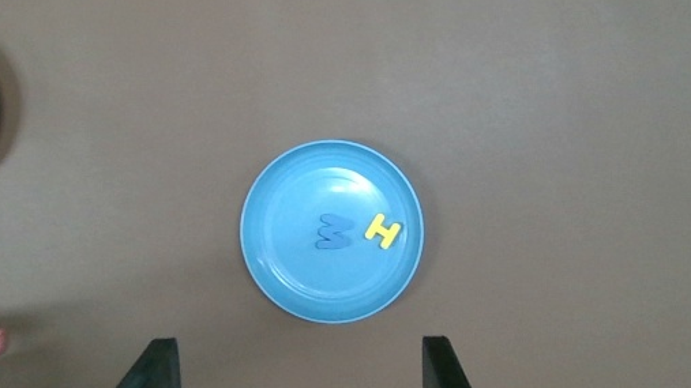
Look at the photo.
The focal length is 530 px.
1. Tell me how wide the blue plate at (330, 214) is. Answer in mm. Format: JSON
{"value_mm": 198}
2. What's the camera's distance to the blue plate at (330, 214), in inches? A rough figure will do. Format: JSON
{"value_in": 23}
